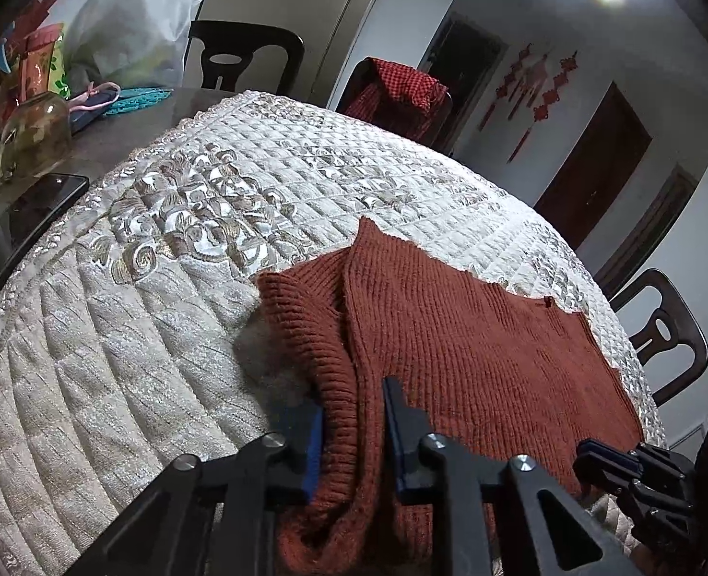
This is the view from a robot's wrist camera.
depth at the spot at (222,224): 18.5 cm
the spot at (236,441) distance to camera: 10.0 cm
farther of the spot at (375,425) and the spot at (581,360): the spot at (581,360)
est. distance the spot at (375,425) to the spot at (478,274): 22.3 cm
